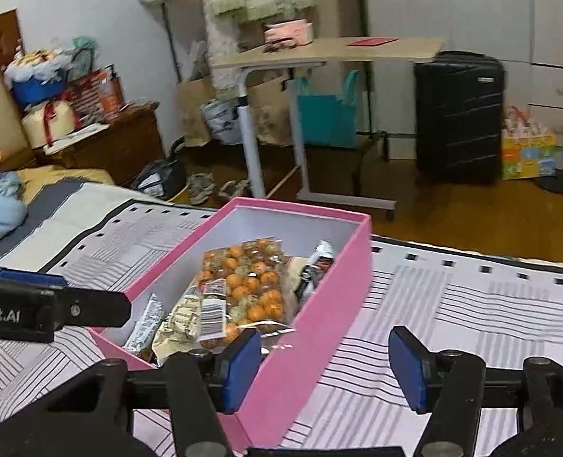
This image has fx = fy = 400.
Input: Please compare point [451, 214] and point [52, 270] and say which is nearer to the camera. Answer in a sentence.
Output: Point [52, 270] is closest.
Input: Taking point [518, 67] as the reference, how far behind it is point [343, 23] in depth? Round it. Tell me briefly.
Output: Roughly 1 ft farther from the camera.
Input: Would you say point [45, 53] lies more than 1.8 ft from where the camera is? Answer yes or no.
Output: Yes
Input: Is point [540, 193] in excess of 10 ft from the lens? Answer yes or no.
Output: No
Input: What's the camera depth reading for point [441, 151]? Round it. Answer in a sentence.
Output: It's about 5 ft away.
